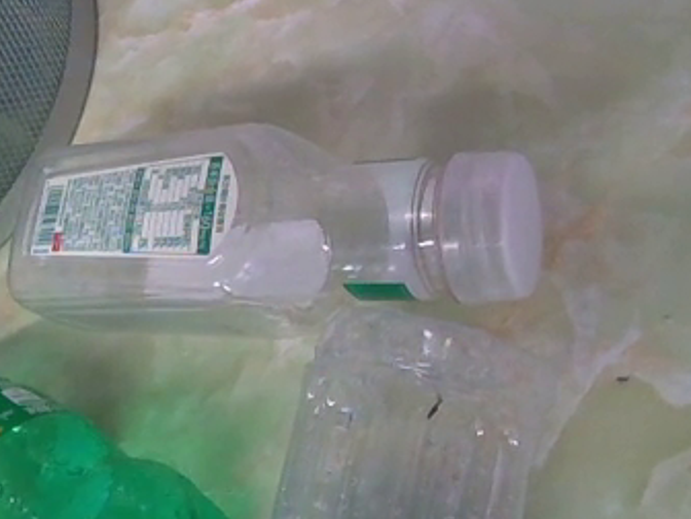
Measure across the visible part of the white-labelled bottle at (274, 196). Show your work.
Physical span ≈ 5.3 cm
Edges: (272, 125), (277, 304)
Apparent span = √((277 - 272)² + (304 - 125)²) = 179 px
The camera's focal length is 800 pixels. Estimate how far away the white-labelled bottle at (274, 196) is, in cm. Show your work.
Distance from the camera = focal length · physical span / apparent span = 800 · 5.3 / 179 = 23.7 cm
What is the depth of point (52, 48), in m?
0.334
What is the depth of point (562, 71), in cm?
25.1
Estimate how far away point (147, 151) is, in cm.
24.6
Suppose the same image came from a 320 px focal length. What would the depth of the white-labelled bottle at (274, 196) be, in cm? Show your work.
Distance from the camera = focal length · physical span / apparent span = 320 · 5.3 / 179 = 9.5 cm
